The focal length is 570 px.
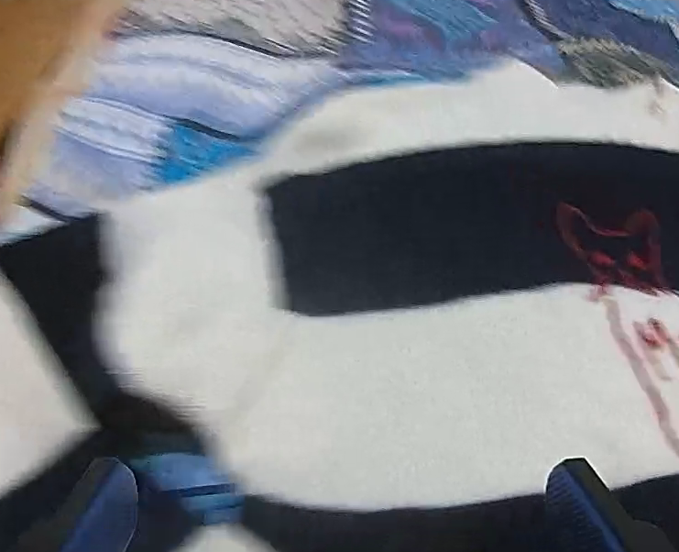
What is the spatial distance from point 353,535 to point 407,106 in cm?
23.6

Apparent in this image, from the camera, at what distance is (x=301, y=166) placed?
0.280 metres

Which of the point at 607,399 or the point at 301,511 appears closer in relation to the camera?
the point at 301,511

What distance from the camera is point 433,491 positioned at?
0.556ft

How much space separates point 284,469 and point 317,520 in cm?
2.2

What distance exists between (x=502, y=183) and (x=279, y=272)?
0.118 metres

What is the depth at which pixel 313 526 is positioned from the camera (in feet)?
0.536

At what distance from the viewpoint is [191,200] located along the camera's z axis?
0.885 feet

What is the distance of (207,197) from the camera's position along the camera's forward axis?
268mm

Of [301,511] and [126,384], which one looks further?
[126,384]

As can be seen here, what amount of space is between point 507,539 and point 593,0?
2.110 ft

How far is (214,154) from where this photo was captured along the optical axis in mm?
418

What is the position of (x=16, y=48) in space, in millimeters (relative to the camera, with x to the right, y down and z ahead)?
(-353, -256, 510)

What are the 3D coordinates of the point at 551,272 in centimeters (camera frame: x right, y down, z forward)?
(9.2, -0.2, 23.4)

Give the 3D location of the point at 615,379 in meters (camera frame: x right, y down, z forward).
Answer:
(0.106, 0.038, 0.196)

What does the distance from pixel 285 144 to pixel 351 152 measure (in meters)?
0.035

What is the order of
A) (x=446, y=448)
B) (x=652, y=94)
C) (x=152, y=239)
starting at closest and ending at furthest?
(x=446, y=448), (x=152, y=239), (x=652, y=94)

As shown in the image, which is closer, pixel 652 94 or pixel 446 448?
pixel 446 448

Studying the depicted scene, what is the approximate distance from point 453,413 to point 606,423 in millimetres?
57

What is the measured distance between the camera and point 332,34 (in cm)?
50.4

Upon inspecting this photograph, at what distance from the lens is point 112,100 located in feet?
1.324

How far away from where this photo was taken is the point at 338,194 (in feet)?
0.870

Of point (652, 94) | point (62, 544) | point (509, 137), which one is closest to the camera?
point (62, 544)
